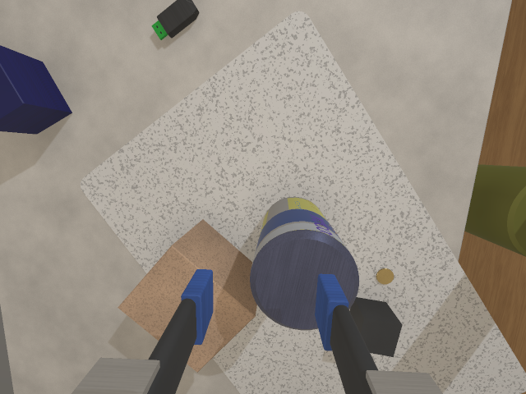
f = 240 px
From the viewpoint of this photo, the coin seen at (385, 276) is 10.4 inches away.
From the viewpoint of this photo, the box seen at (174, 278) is 7.7 inches away.
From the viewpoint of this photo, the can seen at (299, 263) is 5.6 inches away.
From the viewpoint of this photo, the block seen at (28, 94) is 8.6 inches away.
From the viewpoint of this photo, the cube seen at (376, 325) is 9.4 inches away.
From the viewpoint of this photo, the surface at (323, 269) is 5.6 inches away.
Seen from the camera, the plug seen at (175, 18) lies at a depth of 9.0 inches.
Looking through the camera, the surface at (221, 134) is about 9.9 inches away.
